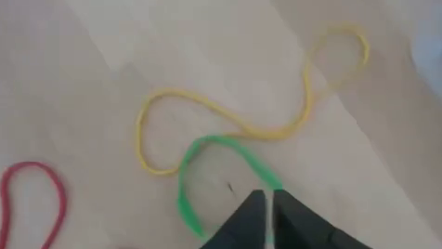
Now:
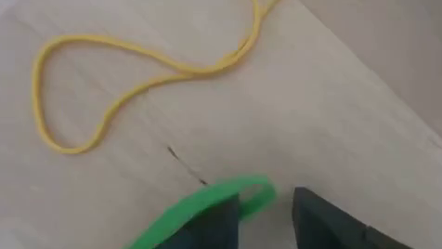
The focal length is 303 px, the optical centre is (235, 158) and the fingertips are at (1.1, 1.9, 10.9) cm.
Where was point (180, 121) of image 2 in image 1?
[241, 167]
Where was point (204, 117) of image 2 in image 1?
[258, 167]
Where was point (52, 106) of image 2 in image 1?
[149, 139]
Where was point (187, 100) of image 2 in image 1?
[248, 153]
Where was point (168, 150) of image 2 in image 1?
[228, 186]
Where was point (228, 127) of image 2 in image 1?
[273, 177]
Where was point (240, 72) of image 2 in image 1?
[290, 140]
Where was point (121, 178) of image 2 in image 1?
[190, 200]
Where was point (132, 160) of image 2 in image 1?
[201, 188]
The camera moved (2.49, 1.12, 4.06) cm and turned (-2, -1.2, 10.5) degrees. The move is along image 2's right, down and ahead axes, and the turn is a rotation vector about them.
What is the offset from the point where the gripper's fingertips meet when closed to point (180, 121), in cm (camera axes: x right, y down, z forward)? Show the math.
Same point in image 1: (241, 167)
Lens distortion: small
Without the rotation = (241, 167) rotated by (2, 1.2, -10.5) degrees = (248, 155)
Disparity in x = 248 - 180 = 68 px
Pixels from centre = 248 - 235 = 13 px
Depth = (focal length · move right - pixels from centre · move ahead) / disparity = (303 · 2.49 - 13 · 4.06) / 68 = (754.47 - 52.78) / 68 = 701.69 / 68 = 10.3 cm
Right of the camera = (x - centre x) · depth / focal length = (180 - 235) · 10.3 / 303 = -1.9 cm
Down from the camera = (y - centre y) · depth / focal length = (121 - 158) · 10.3 / 303 = -1.3 cm
From the fingertips = (right, down, depth) - fingertips = (-1.9, -1.3, 10.3) - (1.1, 1.9, 10.9) = (-3.0, -3.2, -0.6) cm
Would closing now pinch that exact spot? no
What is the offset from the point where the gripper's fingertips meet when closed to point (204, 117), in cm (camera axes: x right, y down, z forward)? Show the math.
Same point in image 1: (258, 167)
Lens distortion: small
Without the rotation = (258, 167) rotated by (2, 1.2, -10.5) degrees = (265, 152)
Disparity in x = 265 - 204 = 61 px
Pixels from centre = 265 - 235 = 30 px
Depth = (focal length · move right - pixels from centre · move ahead) / disparity = (303 · 2.49 - 30 · 4.06) / 61 = (754.47 - 121.8) / 61 = 632.67 / 61 = 10.4 cm
Right of the camera = (x - centre x) · depth / focal length = (204 - 235) · 10.4 / 303 = -1.1 cm
Down from the camera = (y - centre y) · depth / focal length = (117 - 158) · 10.4 / 303 = -1.4 cm
From the fingertips = (right, down, depth) - fingertips = (-1.1, -1.4, 10.4) - (1.1, 1.9, 10.9) = (-2.2, -3.3, -0.5) cm
Would closing now pinch that exact spot? no
